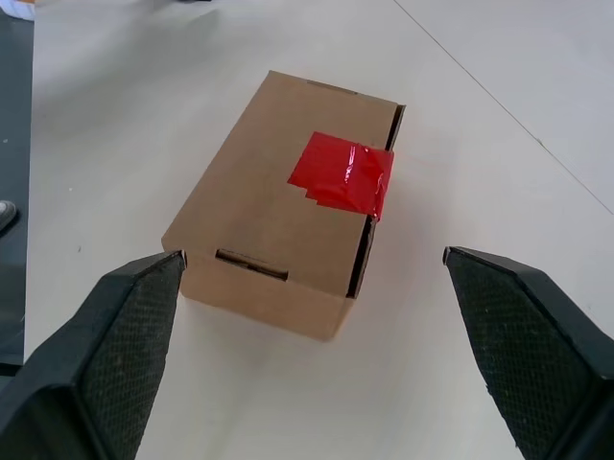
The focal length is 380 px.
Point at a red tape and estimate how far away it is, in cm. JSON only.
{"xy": [343, 174], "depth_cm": 20.5}
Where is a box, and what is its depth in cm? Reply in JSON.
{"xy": [275, 258], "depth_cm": 17.3}
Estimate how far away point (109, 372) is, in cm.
6.1
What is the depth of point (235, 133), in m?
0.219
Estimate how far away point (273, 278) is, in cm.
16.9
